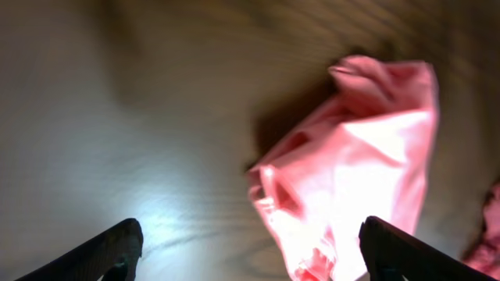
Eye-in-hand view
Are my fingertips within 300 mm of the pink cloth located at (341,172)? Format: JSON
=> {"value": true}
